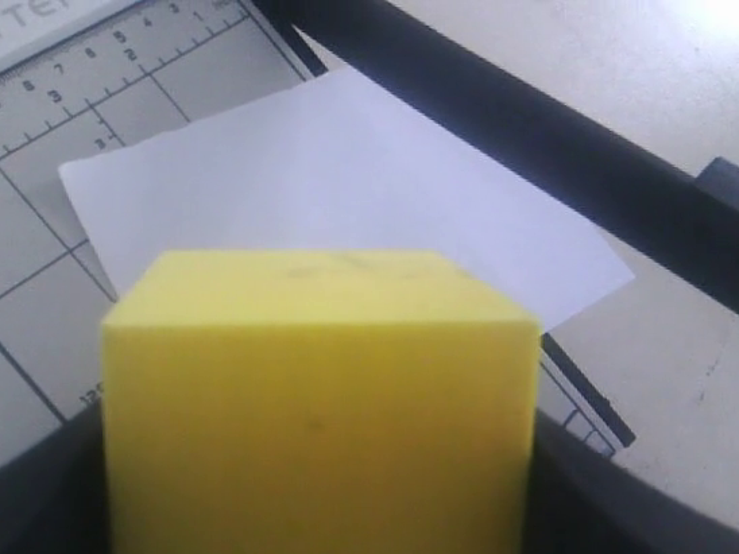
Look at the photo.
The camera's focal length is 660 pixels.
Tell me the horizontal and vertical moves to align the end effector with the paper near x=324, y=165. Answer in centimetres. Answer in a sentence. I'd say 0.2cm to the left and 3.7cm up.
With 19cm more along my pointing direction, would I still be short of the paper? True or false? False.
